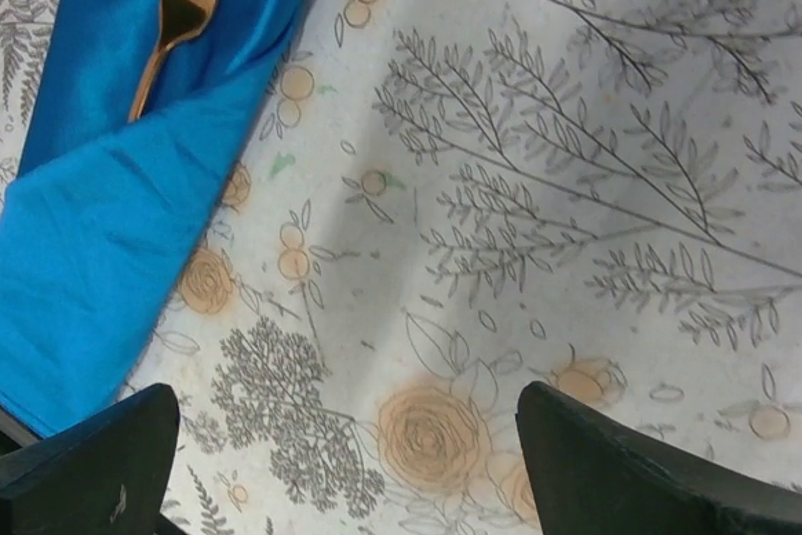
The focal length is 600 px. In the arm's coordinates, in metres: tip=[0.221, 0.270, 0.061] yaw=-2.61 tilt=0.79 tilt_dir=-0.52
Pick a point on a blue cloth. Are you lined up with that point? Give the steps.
Blue cloth: at (110, 197)
Spot straight below the gripper: (424, 345)
Offset right in the image ~ -0.111 m
Offset up in the image ~ 0.049 m
Image right, in the arm's axes = (cos(yaw), sin(yaw)) = (cos(-2.61), sin(-2.61)) = (-0.862, -0.507)
Image up, in the arm's axes = (-sin(yaw), cos(yaw)) = (0.507, -0.862)
Move = offset right * image right + offset up * image up = -0.111 * (-0.862, -0.507) + 0.049 * (0.507, -0.862) = (0.121, 0.014) m
Target = tip + move = (0.221, 0.270) + (0.121, 0.014) = (0.342, 0.284) m
Distance to move = sqrt(0.121**2 + 0.014**2) = 0.122 m
Lined up (within 0.02 m)? 0.122 >= 0.02, so no
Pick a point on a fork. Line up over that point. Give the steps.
Fork: at (179, 19)
Spot straight below the gripper: (424, 345)
Offset right in the image ~ -0.082 m
Offset up in the image ~ 0.107 m
Image right, in the arm's axes = (cos(yaw), sin(yaw)) = (cos(-2.61), sin(-2.61)) = (-0.862, -0.507)
Image up, in the arm's axes = (-sin(yaw), cos(yaw)) = (0.507, -0.862)
Move = offset right * image right + offset up * image up = -0.082 * (-0.862, -0.507) + 0.107 * (0.507, -0.862) = (0.125, -0.051) m
Target = tip + move = (0.221, 0.270) + (0.125, -0.051) = (0.346, 0.219) m
Distance to move = sqrt(0.125**2 + (-0.051)**2) = 0.135 m
Lined up to begin with (within 0.02 m)? 0.135 >= 0.02, so no
